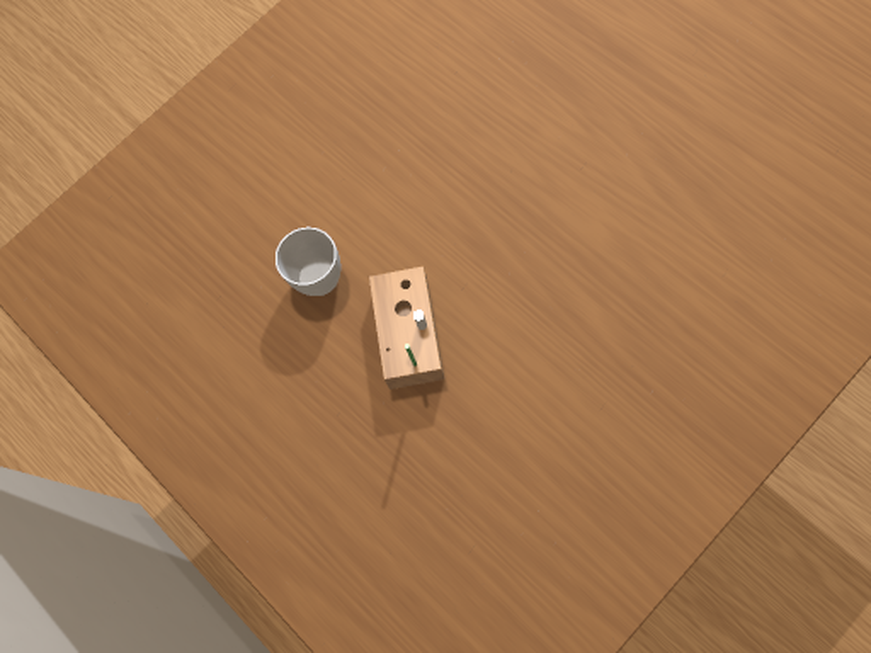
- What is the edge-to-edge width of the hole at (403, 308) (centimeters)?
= 1.7
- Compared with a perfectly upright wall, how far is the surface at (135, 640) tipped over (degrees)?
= 0
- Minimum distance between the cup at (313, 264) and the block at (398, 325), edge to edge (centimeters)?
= 3.2
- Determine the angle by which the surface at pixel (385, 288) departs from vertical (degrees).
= 90
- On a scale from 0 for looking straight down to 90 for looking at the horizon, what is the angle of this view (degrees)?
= 19
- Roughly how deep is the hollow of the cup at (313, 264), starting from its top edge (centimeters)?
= 5.6
